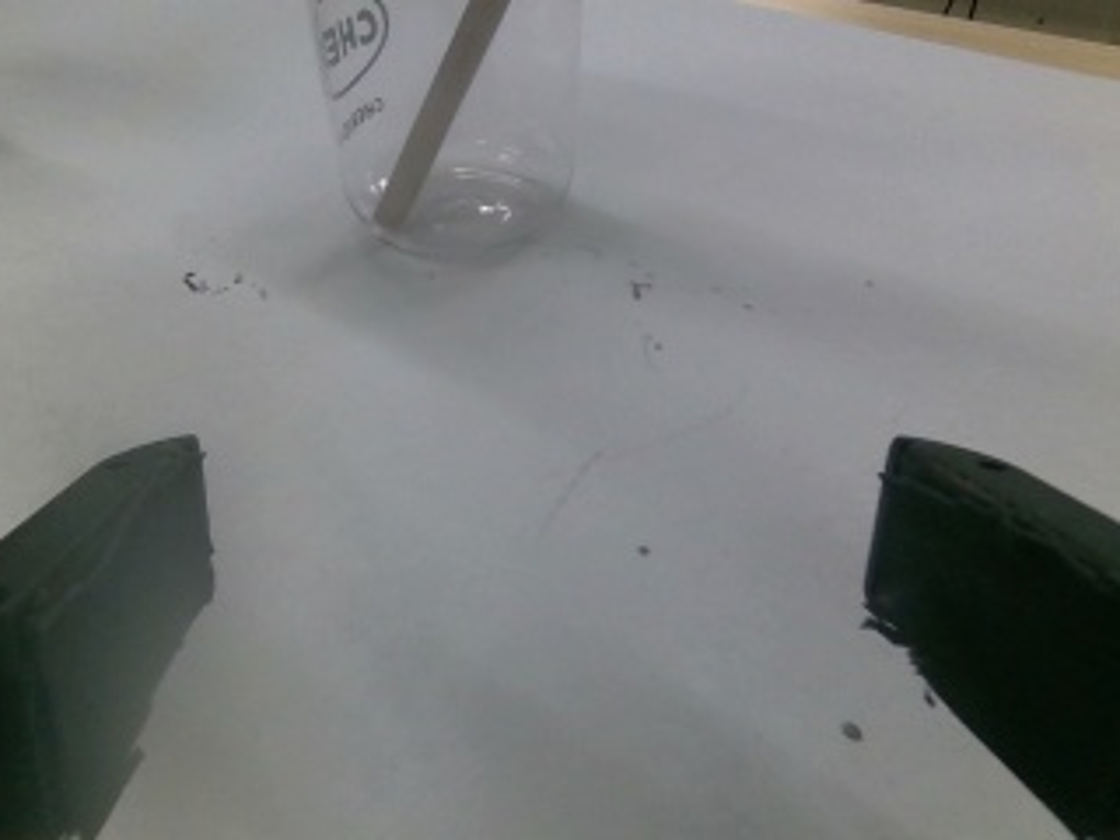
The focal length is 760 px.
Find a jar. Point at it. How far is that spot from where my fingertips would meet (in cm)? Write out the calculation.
Where the fingertips would meet: at (527, 463), depth ≈ 11.2 cm
Jar: at (463, 117), depth ≈ 20.7 cm
Ahead = object depth - fingertip depth = 20.7 - 11.2 = 9.5 cm
Right of the fingertips ≈ -1.0 cm
Down from the fingertips ≈ -8.9 cm
Total distance = √(ahead² + right² + down²) = √(9.5² + (-1.0)² + (-8.9)²) = 13.1 cm
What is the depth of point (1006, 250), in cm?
22.5
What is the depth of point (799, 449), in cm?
17.4
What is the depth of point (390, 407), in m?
0.190
